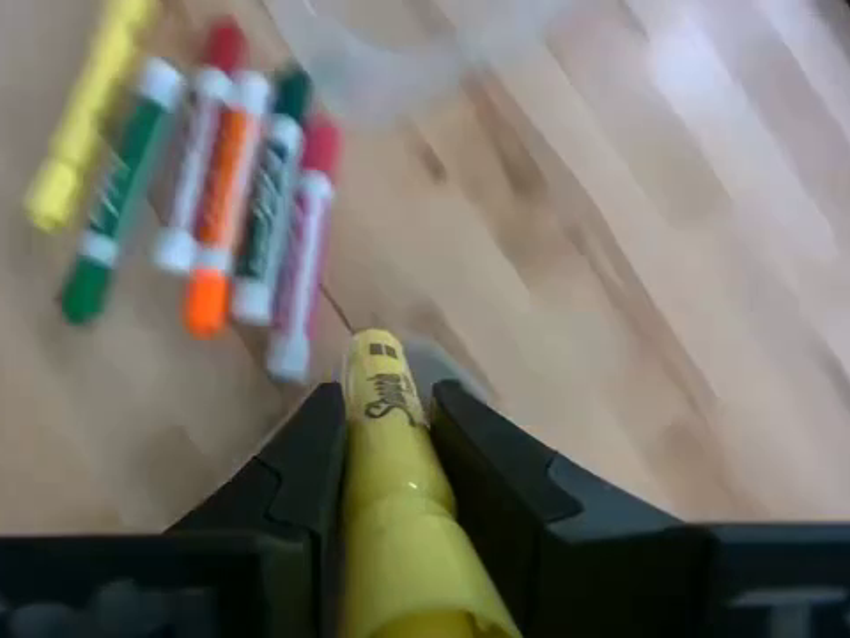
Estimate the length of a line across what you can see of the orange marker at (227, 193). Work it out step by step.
Real span ≈ 12.3 cm
Edges: (199, 335), (252, 71)
Span in the image = √((252 - 199)² + (335 - 71)²) = 269 px
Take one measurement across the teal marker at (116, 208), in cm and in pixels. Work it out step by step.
Real span ≈ 12.3 cm
Edges: (76, 323), (168, 63)
Span in the image = √((168 - 76)² + (323 - 63)²) = 276 px
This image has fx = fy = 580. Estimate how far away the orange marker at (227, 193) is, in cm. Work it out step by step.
Depth = focal length × real span / span in the image = 580 × 12.3 / 269 = 26.5 cm
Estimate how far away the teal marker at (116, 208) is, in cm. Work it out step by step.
Depth = focal length × real span / span in the image = 580 × 12.3 / 276 = 25.8 cm
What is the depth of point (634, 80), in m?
0.313
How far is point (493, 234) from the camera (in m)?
0.292
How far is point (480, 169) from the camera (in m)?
0.294
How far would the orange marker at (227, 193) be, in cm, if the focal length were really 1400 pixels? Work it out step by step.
Depth = focal length × real span / span in the image = 1400 × 12.3 / 269 = 64.0 cm
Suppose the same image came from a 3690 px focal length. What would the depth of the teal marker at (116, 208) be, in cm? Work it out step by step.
Depth = focal length × real span / span in the image = 3690 × 12.3 / 276 = 164.4 cm
